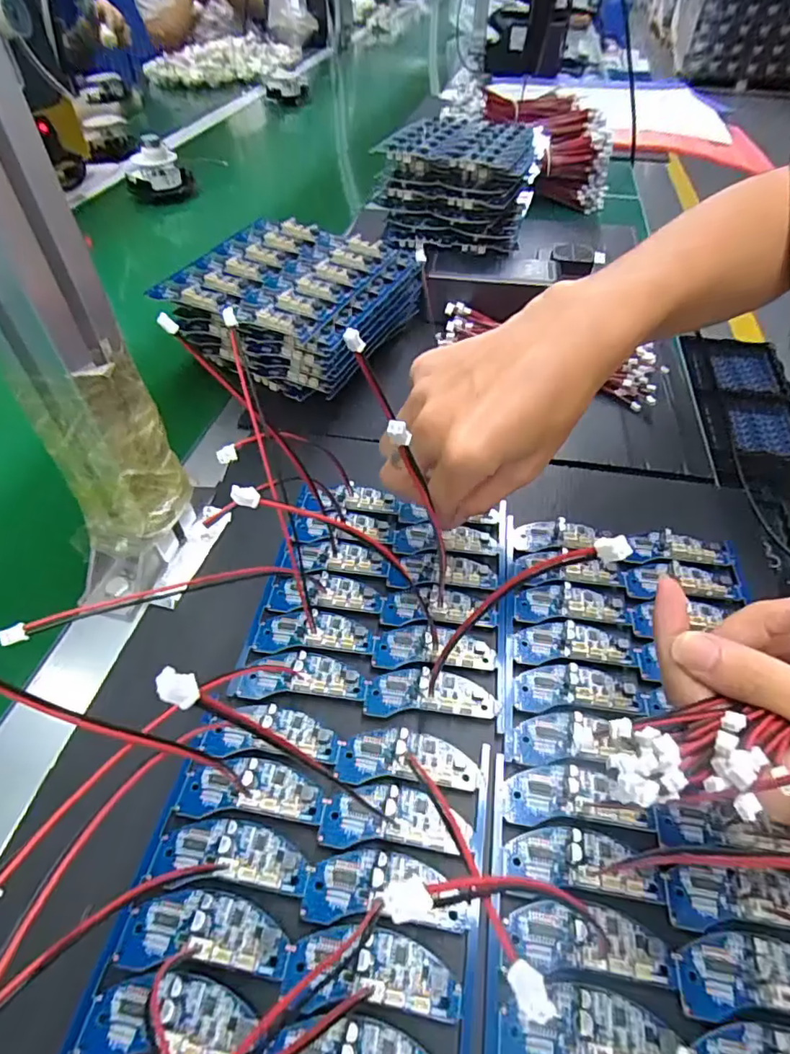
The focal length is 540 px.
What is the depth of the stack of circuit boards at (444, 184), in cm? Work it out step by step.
Opposite edges: (373, 190), (533, 189)
Physical size ≈ 16.9 cm
Apparent size = √((533 - 373)² + (190 - 189)²) = 160 px
Distance = focal length · physical size / apparent size = 540 · 16.9 / 160 = 57.0 cm
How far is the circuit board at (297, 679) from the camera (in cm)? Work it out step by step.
Opposite edges: (232, 681), (365, 682)
Physical size ≈ 6.8 cm
Apparent size = √((365 - 232)² + (682 - 681)²) = 133 px
Distance = focal length · physical size / apparent size = 540 · 6.8 / 133 = 27.6 cm
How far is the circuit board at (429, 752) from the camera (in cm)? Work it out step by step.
Opposite edges: (335, 758), (478, 768)
Physical size ≈ 6.7 cm
Apparent size = √((478 - 335)² + (768 - 758)²) = 143 px
Distance = focal length · physical size / apparent size = 540 · 6.7 / 143 = 25.3 cm
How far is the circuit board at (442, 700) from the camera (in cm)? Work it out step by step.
Opposite edges: (362, 702), (497, 703)
Physical size ≈ 6.8 cm
Apparent size = √((497 - 362)² + (703 - 702)²) = 135 px
Distance = focal length · physical size / apparent size = 540 · 6.8 / 135 = 27.2 cm
